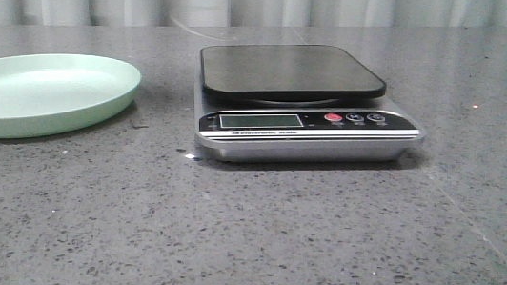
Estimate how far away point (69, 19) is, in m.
0.764
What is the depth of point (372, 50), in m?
0.776
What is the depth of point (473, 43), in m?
0.774
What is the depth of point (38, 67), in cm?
48.6
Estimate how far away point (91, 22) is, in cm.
81.7
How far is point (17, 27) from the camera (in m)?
0.796
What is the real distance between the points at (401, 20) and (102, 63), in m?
0.577
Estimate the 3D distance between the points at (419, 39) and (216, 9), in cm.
37.4
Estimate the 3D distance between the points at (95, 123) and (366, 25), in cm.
56.9
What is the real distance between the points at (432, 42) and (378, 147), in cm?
64.6
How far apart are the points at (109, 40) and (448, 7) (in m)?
0.583
